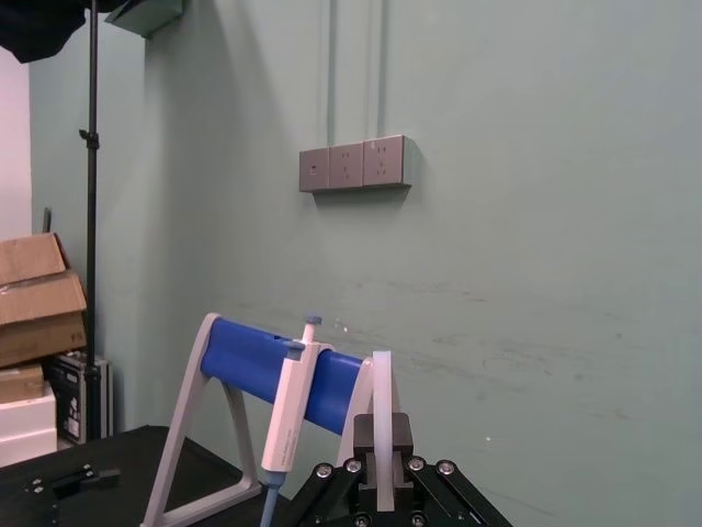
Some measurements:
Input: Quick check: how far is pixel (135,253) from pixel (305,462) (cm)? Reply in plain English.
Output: Measured in 3D, the distance from pixel (135,253) to pixel (305,462) is 94.8 cm.
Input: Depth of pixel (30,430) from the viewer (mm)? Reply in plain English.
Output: From the viewpoint of this photo, pixel (30,430) is 1428 mm away.
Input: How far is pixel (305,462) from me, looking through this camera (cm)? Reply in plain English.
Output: The z-distance from the camera to pixel (305,462) is 96.2 cm.
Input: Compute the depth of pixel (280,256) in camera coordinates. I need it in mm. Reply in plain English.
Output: The depth of pixel (280,256) is 1013 mm.
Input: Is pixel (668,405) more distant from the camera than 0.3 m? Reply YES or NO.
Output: YES.
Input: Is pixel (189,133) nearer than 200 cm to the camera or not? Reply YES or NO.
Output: YES.
